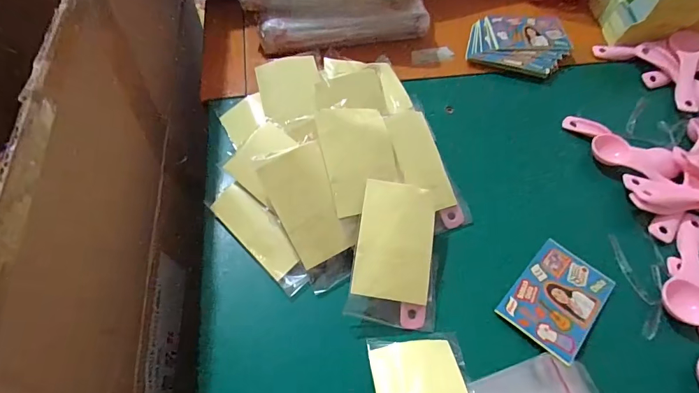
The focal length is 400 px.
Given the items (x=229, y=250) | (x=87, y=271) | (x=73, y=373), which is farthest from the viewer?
(x=229, y=250)

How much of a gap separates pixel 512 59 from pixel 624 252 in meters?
0.238

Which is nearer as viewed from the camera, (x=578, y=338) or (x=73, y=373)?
(x=73, y=373)

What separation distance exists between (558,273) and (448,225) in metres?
0.097

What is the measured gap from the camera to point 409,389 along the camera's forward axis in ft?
0.876

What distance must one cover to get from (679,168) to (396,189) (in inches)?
11.20

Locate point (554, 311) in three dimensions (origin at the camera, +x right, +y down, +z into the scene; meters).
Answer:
(0.161, 0.090, 0.311)

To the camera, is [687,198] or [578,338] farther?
[687,198]

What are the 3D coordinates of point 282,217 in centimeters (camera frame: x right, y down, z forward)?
(-5.5, 1.7, 32.3)

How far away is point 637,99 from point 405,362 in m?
0.395

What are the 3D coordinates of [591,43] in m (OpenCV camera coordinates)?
(0.301, -0.191, 0.494)

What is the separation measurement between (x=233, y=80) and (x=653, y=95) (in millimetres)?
469

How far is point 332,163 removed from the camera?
0.328 metres

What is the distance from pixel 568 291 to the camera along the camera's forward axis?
1.059 feet

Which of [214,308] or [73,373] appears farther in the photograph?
[214,308]

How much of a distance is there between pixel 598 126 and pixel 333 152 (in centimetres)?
27.9

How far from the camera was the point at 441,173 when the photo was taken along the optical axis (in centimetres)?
35.6

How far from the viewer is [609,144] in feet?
1.291

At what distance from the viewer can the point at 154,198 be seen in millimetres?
366

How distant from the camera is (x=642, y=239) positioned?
13.92 inches

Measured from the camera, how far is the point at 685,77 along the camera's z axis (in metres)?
0.439

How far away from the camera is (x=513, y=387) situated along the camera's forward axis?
0.281 m

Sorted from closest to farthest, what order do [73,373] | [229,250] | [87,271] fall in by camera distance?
1. [73,373]
2. [87,271]
3. [229,250]
